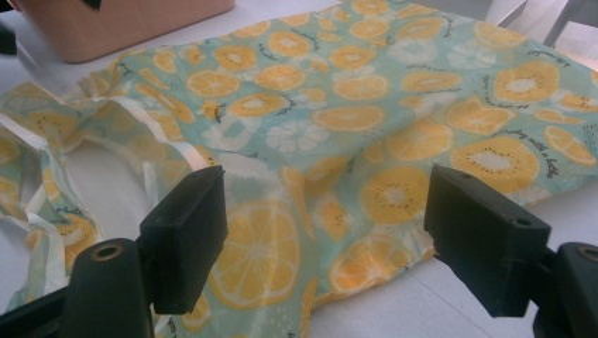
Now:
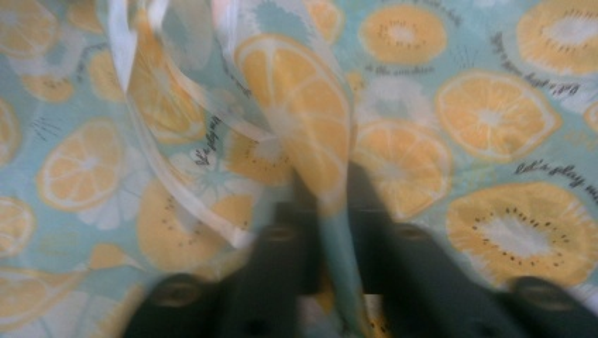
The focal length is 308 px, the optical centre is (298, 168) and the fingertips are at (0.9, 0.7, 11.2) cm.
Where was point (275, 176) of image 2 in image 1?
[293, 180]
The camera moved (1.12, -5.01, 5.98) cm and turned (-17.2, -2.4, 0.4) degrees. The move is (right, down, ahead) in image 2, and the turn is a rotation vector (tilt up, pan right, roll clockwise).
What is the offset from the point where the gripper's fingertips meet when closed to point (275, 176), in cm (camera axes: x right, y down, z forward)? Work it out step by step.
In image 1: (293, 180)
Lens distortion: small
Without the rotation = (293, 180) rotated by (17.2, 2.4, -0.4) degrees = (306, 86)
Shift in y = 86 - 176 = -90 px
Pixels from centre = 86 - 168 = -82 px
Depth = (focal length · move down - pixels from centre · move ahead) / shift = (308 · (-5.01) - (-82) · 5.98) / (-90) = (-1543.08 - (-490.36)) / (-90) = -1052.72 / (-90) = 11.7 cm
Right of the camera = (x - centre x) · depth / focal length = (275 - 298) · 11.7 / 308 = -0.9 cm
Down from the camera = (y - centre y) · depth / focal length = (176 - 168) · 11.7 / 308 = 0.3 cm
Offset = (right, down, depth) - fingertips = (-0.9, 0.3, 11.7) - (0.9, 0.7, 11.2) = (-1.8, -0.4, 0.5) cm
If I closed now, would that point be between the fingertips? maybe
